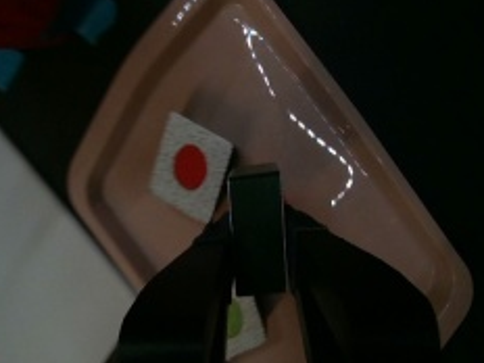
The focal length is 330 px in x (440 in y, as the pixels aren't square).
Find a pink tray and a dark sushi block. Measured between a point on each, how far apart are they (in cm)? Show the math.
Pink tray: at (370, 174), depth ≈ 19.1 cm
Dark sushi block: at (257, 253), depth ≈ 11.2 cm
Gap across the image ≈ 7.4 cm
Depth gap = 19.1 − 11.2 = 7.9 cm
Straight-line distance = √(gap across the image² + depth gap²) = √(7.4² + 7.9²) = 10.8 cm
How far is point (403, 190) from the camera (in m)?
0.183
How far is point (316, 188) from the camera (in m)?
0.195
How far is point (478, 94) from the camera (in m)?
0.185
